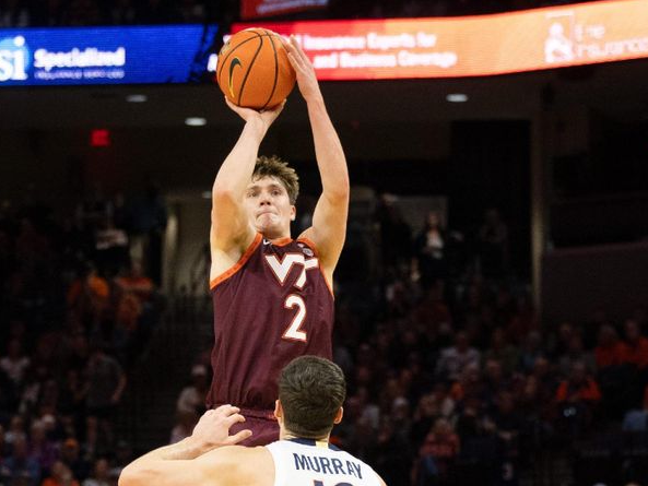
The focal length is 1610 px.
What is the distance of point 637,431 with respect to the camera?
56.8 ft

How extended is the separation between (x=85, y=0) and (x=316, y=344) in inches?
607

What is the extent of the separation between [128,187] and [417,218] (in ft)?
17.2

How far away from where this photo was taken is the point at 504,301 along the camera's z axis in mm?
21406

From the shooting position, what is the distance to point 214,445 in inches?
211

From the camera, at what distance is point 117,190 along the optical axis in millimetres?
28267

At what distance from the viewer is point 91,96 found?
2335 centimetres

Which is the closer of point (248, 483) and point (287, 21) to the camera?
point (248, 483)

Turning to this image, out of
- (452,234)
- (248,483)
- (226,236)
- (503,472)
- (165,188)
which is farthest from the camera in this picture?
(165,188)

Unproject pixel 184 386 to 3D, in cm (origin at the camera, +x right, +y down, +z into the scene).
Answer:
(-196, 201, 2254)

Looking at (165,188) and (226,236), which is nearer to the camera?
(226,236)

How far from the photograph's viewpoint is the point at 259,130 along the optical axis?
6.60m

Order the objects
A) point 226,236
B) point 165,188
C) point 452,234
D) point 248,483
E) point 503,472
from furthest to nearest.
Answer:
point 165,188
point 452,234
point 503,472
point 226,236
point 248,483

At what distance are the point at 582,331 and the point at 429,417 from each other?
4.31 m

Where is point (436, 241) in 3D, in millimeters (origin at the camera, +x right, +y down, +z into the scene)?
(1590, -15, 22803)

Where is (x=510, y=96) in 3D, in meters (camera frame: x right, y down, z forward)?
(2.74, -2.14, 23.68)

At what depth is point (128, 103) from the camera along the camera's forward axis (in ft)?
79.0

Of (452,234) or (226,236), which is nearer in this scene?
(226,236)

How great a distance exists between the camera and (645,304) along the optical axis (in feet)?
76.9

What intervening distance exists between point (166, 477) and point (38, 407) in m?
15.2

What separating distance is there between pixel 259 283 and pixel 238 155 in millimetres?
559

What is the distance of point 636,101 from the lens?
961 inches

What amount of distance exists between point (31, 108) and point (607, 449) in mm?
11170
